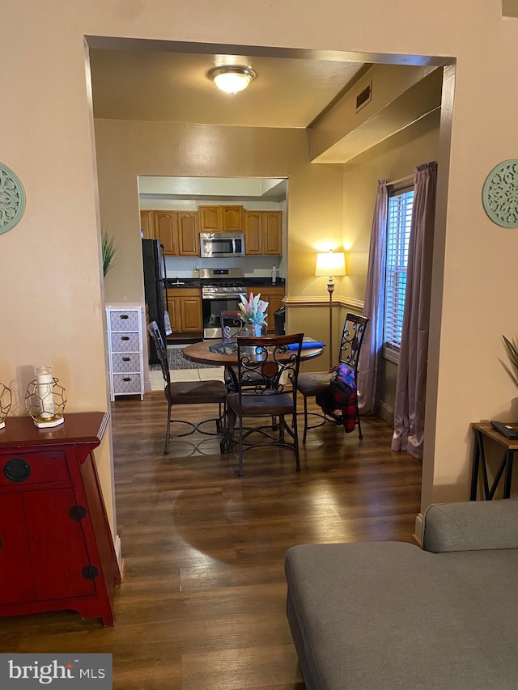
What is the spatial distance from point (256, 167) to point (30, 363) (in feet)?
12.3

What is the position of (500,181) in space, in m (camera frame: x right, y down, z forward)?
(1.10, -0.75, 2.25)

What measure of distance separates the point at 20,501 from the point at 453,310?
2028 millimetres

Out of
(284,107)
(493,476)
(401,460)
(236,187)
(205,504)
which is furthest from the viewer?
(236,187)

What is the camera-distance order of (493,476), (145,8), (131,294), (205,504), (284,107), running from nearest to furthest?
(145,8)
(493,476)
(205,504)
(284,107)
(131,294)

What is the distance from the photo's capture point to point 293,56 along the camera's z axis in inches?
82.2

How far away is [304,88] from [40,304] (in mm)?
2867

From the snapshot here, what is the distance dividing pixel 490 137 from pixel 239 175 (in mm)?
3265

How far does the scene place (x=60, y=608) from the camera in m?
1.97

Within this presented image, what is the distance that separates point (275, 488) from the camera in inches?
124

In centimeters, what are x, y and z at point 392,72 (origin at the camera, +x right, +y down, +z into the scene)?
(83, -171, 309)

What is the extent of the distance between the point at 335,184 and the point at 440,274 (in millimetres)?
3309

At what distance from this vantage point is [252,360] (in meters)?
3.40

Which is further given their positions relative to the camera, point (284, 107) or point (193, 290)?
point (193, 290)

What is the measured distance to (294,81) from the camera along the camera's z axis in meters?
3.67

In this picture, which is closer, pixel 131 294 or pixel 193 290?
pixel 131 294

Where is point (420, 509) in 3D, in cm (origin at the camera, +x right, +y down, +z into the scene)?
(91, 93, 279)

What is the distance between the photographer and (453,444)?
8.05 ft

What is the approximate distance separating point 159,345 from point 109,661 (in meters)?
2.12

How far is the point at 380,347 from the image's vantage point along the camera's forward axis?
4441 millimetres

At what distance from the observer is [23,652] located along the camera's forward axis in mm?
1855

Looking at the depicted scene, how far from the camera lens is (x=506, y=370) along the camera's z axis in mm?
2424

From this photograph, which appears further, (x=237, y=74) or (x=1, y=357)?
(x=237, y=74)
